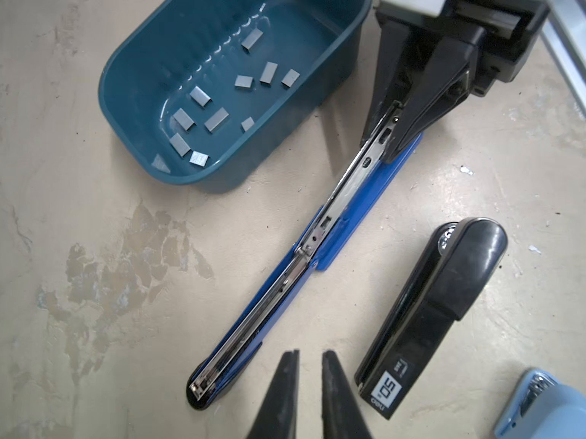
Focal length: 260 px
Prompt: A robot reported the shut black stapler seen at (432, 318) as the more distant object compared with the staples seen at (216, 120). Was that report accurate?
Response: no

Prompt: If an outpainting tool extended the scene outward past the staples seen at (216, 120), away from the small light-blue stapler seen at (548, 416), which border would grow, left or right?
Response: left

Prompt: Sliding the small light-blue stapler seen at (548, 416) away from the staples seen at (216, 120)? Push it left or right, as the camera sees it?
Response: right

